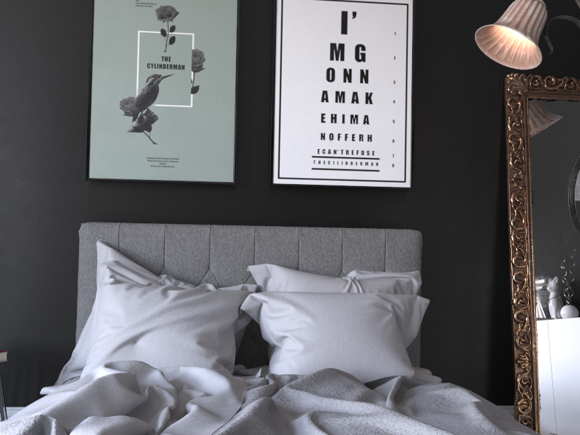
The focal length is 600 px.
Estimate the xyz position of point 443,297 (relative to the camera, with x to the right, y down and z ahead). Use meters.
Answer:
(0.86, 0.45, 3.35)

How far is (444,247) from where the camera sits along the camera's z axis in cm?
336

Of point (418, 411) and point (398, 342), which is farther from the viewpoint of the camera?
point (398, 342)

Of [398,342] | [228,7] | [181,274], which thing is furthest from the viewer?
[228,7]

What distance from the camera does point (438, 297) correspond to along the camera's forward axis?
3347mm

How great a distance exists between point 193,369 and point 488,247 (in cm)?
200

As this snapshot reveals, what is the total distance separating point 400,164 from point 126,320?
5.56 ft

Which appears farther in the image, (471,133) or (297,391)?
(471,133)

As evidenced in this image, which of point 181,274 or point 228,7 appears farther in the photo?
point 228,7

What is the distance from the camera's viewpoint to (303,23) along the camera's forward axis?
328cm

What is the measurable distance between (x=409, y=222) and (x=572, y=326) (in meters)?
1.04

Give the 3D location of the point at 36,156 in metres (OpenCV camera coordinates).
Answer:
(-1.34, -0.32, 3.15)

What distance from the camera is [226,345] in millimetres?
2600

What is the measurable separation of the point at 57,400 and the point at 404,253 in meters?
1.95

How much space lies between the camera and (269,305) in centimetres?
269

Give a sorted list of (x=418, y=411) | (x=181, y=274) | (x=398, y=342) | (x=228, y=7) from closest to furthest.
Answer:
1. (x=418, y=411)
2. (x=398, y=342)
3. (x=181, y=274)
4. (x=228, y=7)

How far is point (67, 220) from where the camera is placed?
315 cm

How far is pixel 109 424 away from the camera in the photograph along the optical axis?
1457 millimetres

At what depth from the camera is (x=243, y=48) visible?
3.29 m

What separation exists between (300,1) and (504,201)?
1.59 m

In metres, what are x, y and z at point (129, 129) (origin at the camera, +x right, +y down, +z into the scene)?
(-0.85, -0.47, 3.16)

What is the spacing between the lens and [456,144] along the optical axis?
3.40m

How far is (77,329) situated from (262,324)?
3.26ft
